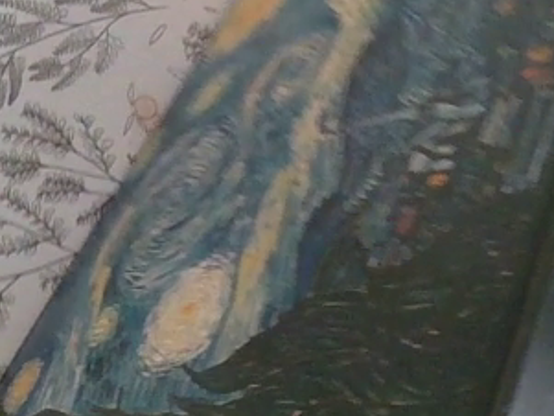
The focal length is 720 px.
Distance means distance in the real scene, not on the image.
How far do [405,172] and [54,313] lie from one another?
13.8cm

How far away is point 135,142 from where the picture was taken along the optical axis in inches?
10.55

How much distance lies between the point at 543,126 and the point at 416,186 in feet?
0.09

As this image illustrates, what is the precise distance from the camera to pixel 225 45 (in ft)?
0.90

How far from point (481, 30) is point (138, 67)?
0.493 ft

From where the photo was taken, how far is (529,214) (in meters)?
0.12

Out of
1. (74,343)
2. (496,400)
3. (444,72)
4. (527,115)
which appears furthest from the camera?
(74,343)

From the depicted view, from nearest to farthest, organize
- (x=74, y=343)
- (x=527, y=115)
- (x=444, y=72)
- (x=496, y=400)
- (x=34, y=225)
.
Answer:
(x=496, y=400) < (x=527, y=115) < (x=444, y=72) < (x=74, y=343) < (x=34, y=225)

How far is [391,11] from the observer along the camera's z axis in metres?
0.19

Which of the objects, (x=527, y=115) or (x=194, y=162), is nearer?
(x=527, y=115)

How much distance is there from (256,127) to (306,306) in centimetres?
7.8

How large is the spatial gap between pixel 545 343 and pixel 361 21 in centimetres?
11.9

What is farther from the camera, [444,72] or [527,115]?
[444,72]

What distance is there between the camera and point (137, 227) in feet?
0.75

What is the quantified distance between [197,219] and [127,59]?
0.311 ft

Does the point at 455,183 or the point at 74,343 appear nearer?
the point at 455,183

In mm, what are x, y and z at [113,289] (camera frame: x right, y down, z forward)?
(-48, 24, 212)

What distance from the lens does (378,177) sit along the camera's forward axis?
15.5 centimetres

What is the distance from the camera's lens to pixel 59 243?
247 millimetres

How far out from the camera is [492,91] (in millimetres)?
145

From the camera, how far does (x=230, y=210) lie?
19.3 cm

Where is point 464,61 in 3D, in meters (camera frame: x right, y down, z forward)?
(0.041, -0.032, 0.156)

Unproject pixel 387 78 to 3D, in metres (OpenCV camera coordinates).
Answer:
(0.027, -0.032, 0.175)
